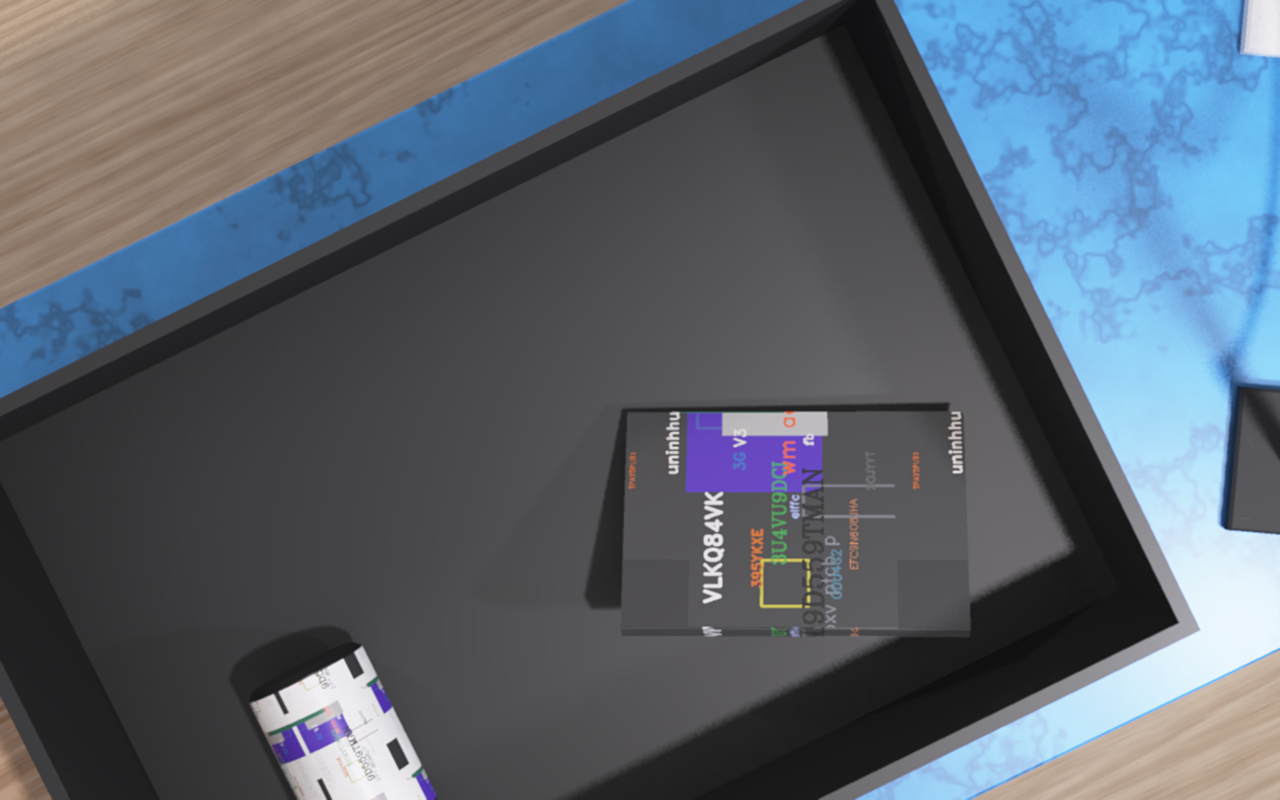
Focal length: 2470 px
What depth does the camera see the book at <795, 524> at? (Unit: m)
The z-distance from the camera to the book at <795, 524> is 1.45 m.
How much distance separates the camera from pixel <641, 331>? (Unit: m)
The distance between the lens and pixel <641, 331> is 1.50 m.
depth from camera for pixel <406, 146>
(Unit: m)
As far as I can tell, pixel <406, 146> is 1.50 m from the camera.
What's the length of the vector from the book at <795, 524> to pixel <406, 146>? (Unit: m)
Between the book at <795, 524> and pixel <406, 146>, the distance is 0.33 m.
